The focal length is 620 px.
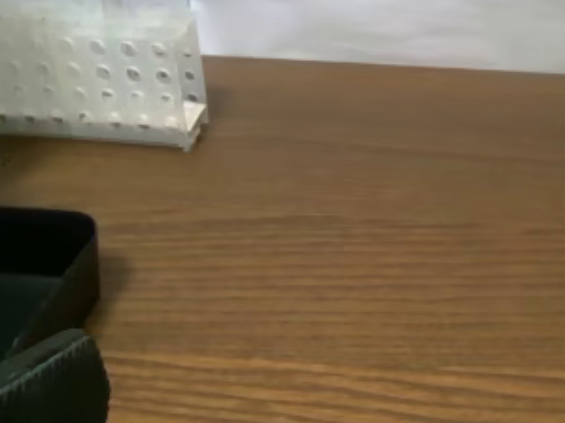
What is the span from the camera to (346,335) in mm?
330

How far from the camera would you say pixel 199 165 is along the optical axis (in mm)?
476

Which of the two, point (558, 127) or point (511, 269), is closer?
point (511, 269)

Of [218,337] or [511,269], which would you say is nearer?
[218,337]

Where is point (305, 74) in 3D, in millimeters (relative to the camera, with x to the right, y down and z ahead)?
(24, -133, 603)

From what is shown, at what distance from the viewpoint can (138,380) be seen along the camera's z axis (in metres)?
0.319

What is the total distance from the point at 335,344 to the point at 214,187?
0.169m

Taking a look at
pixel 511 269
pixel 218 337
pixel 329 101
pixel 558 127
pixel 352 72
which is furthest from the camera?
pixel 352 72

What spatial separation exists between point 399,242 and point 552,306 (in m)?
0.102

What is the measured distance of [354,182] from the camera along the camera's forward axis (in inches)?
17.56

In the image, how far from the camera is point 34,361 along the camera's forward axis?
9.5cm

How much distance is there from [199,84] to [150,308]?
201 millimetres

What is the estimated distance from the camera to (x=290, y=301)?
354mm

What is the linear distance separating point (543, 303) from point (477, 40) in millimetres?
337

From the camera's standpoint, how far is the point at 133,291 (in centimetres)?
37.0

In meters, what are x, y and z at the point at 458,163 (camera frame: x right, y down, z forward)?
(0.135, -0.037, 0.460)

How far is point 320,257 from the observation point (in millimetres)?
382
